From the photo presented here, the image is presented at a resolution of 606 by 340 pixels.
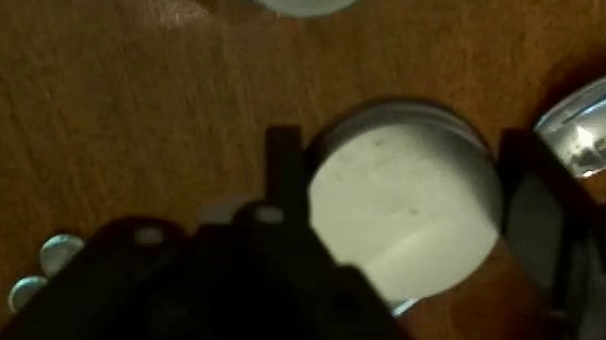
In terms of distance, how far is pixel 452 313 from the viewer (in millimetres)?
366

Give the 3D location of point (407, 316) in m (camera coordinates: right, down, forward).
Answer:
(0.046, 0.065, 0.363)

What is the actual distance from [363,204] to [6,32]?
18.0cm

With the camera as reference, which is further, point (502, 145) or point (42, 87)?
point (42, 87)

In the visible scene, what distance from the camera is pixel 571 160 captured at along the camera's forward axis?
320mm

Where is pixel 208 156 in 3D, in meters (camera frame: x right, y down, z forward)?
(-0.038, -0.006, 0.318)

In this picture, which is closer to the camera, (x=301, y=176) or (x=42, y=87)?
(x=301, y=176)

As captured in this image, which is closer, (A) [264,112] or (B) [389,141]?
(B) [389,141]

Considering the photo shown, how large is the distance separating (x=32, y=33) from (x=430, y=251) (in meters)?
0.185

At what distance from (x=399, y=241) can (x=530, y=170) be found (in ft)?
0.108

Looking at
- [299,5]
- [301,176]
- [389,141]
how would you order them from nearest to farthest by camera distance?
[301,176]
[389,141]
[299,5]

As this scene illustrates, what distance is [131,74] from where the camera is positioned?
0.982ft

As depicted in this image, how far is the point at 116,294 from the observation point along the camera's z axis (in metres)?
0.104

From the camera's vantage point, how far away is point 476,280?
36.0 cm

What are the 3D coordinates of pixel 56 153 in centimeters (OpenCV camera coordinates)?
(-9.8, -0.7, 30.8)

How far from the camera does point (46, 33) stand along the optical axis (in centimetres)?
28.8

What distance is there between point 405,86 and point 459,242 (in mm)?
154

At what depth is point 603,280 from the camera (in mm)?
112

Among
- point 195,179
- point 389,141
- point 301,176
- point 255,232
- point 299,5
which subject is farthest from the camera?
point 195,179

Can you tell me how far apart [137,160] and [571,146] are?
171 millimetres

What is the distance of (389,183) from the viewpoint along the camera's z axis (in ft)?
0.542

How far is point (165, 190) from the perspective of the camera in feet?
1.054

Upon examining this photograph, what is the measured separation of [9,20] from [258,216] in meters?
0.198
